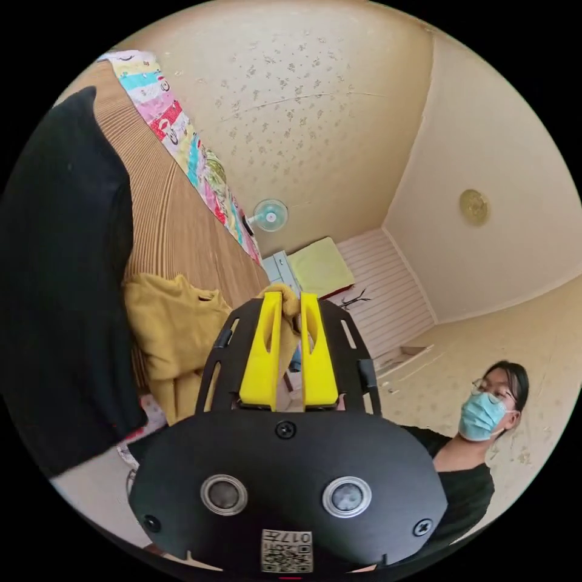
[request] Point to a fan.
[reply] x=270, y=215
